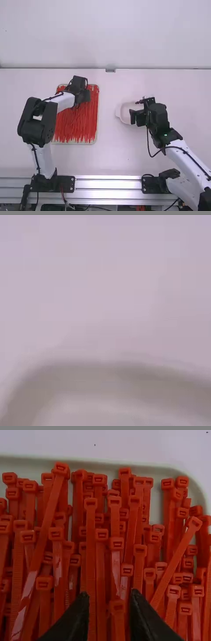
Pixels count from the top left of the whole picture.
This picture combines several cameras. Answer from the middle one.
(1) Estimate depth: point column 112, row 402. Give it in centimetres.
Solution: It's roughly 26.7 cm from the lens.
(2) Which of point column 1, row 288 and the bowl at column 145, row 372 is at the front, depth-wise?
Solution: Closer: the bowl at column 145, row 372
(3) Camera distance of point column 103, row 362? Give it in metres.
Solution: Looks like 0.251 m.
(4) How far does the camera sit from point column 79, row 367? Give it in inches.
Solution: Somewhere near 10.0 in.
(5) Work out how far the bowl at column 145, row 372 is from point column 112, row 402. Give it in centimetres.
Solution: Around 3.6 cm.
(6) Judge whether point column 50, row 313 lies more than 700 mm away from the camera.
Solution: no
